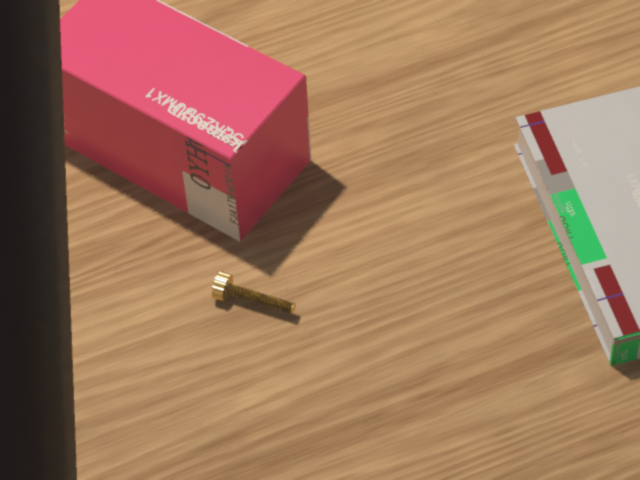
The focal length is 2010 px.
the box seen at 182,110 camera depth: 40.0 inches.
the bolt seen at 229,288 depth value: 40.5 inches.
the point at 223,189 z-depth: 40.3 inches.
